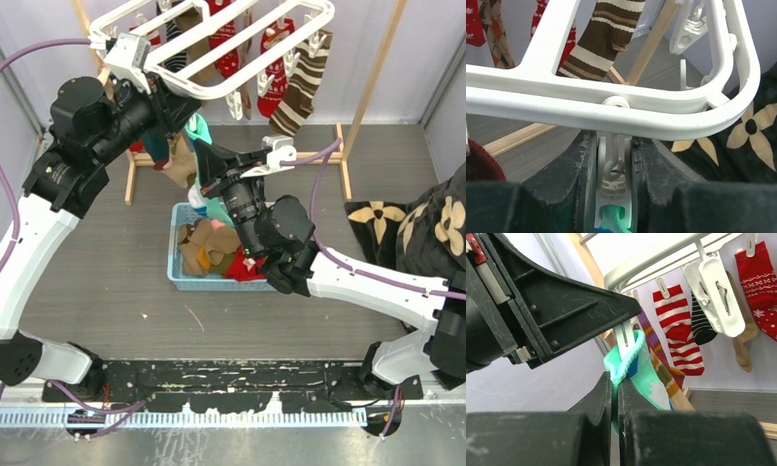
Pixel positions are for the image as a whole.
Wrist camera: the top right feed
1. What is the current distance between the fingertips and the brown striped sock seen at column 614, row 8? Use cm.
32.3
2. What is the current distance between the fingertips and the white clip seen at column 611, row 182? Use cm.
2.6
